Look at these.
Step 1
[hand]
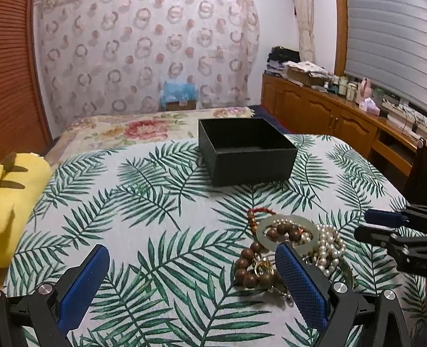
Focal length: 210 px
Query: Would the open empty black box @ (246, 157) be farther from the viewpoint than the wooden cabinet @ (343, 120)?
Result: no
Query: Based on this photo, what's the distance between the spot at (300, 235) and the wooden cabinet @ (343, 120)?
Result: approximately 1.46m
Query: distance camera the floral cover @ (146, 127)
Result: approximately 1.20m
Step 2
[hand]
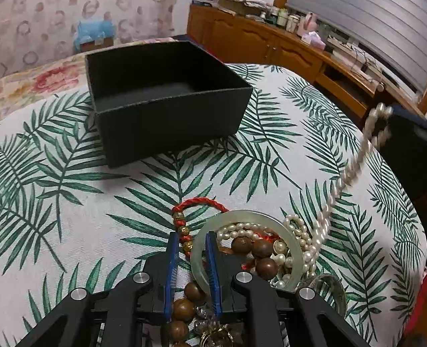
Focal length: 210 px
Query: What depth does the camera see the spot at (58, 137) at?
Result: approximately 0.16m
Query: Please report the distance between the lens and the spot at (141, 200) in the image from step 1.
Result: approximately 0.26m
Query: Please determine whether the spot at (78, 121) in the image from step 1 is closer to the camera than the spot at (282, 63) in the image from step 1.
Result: yes
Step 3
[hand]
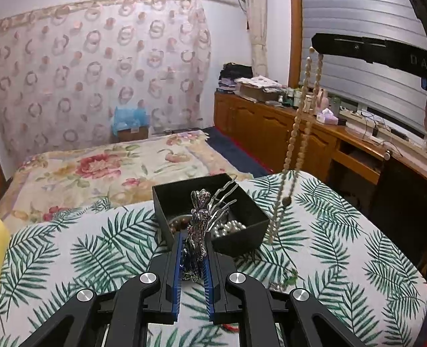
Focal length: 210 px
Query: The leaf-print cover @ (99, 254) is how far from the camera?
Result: approximately 0.24m
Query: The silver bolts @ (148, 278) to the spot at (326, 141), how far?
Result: approximately 1.44m
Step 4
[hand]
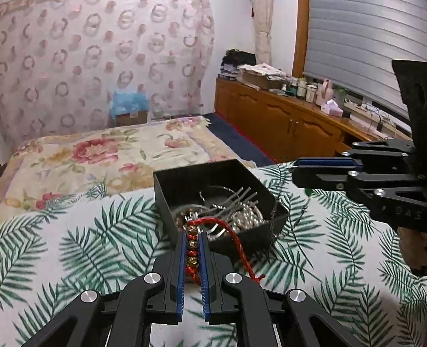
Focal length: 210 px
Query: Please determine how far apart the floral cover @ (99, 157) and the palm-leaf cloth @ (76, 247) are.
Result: approximately 0.84m
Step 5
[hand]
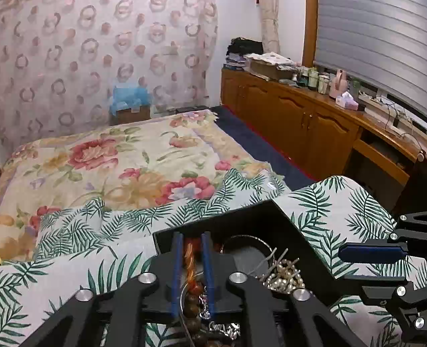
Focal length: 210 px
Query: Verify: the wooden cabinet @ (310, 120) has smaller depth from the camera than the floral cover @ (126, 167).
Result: no
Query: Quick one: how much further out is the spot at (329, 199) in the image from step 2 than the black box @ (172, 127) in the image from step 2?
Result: approximately 0.03m
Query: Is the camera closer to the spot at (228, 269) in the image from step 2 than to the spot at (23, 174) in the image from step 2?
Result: yes
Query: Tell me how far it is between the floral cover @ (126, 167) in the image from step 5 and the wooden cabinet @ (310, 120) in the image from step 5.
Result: approximately 1.20m
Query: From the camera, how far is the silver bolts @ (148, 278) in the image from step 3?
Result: approximately 0.07m
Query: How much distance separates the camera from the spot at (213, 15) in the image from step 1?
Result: approximately 1.66m
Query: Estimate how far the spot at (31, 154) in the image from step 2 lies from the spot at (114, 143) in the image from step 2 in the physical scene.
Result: approximately 0.10m
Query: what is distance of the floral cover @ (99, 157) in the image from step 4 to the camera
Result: approximately 0.92m
